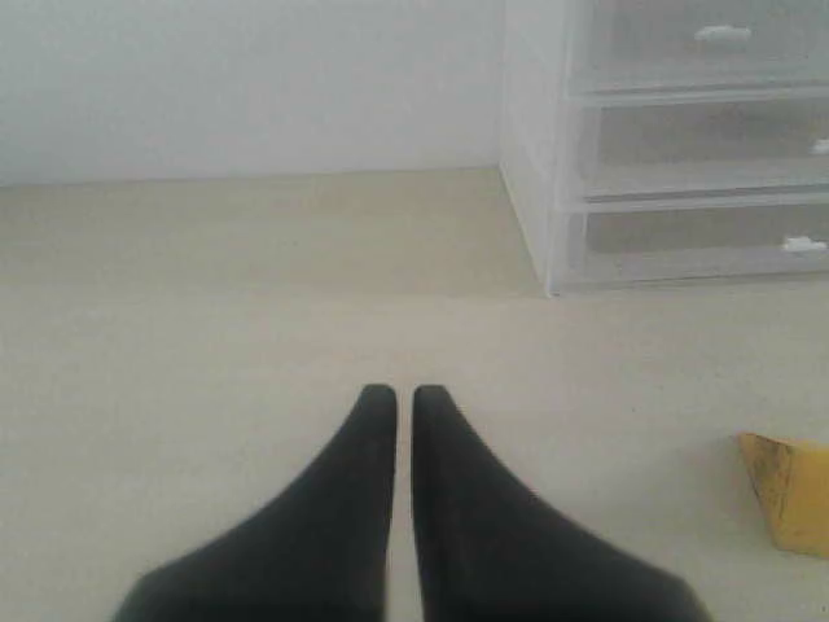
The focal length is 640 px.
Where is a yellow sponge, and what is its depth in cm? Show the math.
Pixel: (790, 472)
Endpoints: (783, 442), (783, 548)
Size in the image = 548 − 442 = 106 px
True size ≈ 5.0 cm
Depth = focal length × true size ÷ size in the image = 640 × 5.0 ÷ 106 = 30.2 cm
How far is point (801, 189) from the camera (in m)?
0.445
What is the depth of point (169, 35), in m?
0.614
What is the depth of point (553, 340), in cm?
44.1
